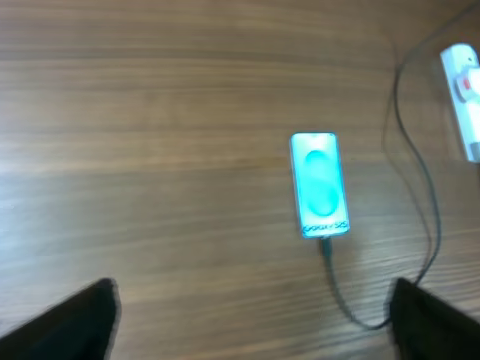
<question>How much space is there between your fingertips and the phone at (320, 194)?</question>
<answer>0.368 m</answer>
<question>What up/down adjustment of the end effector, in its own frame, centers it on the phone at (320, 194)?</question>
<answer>down 0.143 m</answer>
